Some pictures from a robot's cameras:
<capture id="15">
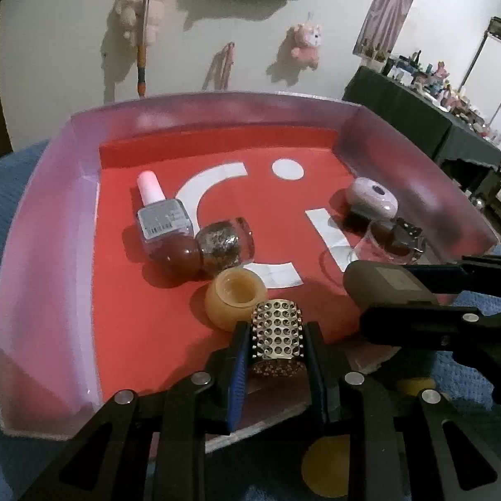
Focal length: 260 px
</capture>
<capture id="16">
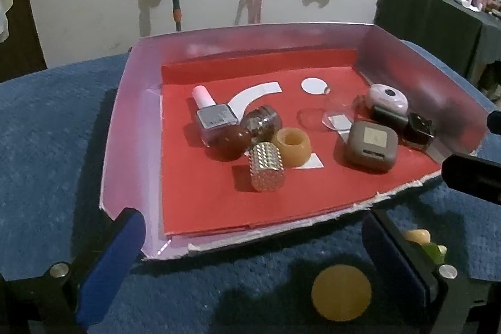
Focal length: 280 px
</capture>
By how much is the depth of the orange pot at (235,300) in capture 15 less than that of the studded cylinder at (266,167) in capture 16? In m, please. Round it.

0.06 metres

